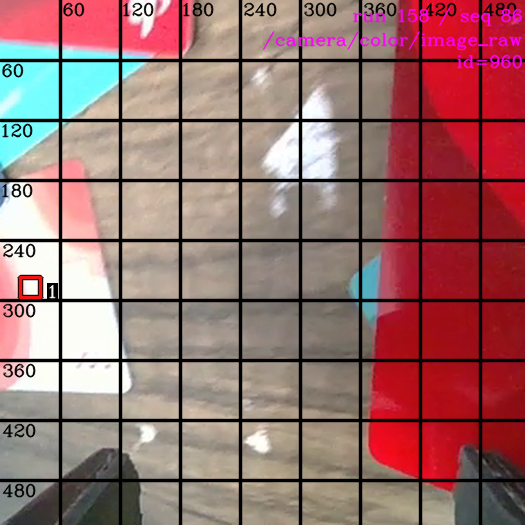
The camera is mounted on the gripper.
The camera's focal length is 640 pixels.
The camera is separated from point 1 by 162 mm.
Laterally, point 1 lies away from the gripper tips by 68 mm to the left.
